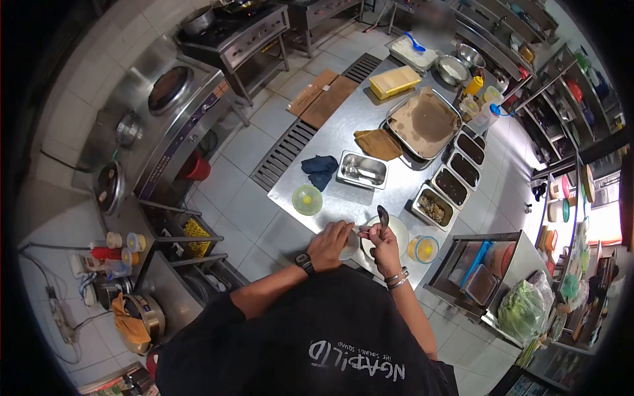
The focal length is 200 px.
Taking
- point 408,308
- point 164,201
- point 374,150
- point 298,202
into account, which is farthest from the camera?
point 164,201

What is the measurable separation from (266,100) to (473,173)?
1.69 meters

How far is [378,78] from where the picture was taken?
779 millimetres

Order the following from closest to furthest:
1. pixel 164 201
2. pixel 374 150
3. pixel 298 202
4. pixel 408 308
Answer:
1. pixel 408 308
2. pixel 298 202
3. pixel 374 150
4. pixel 164 201

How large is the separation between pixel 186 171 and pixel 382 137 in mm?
1326

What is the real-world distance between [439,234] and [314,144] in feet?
2.05

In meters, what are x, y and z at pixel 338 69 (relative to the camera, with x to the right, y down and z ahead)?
(0.126, -1.223, 1.637)

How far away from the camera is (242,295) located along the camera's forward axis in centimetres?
40.7

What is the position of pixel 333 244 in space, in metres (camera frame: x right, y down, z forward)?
(0.022, 0.115, 0.510)

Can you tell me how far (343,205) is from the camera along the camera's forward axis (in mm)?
747

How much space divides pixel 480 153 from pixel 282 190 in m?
0.86

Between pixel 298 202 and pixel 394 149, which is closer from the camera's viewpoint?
pixel 298 202

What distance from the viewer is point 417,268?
695 mm

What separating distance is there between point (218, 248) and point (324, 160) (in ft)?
4.01

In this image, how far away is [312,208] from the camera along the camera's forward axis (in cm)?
71.2

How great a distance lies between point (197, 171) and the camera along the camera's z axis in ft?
4.49

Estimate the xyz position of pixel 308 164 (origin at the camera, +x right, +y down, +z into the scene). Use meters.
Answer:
(-0.059, -0.129, 0.756)

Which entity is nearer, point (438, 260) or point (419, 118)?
point (419, 118)

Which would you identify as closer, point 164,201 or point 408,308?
point 408,308

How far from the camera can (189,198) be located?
4.839 ft

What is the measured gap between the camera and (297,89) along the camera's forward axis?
5.383 ft

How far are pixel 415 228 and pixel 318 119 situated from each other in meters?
1.26

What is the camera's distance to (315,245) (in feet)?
1.68
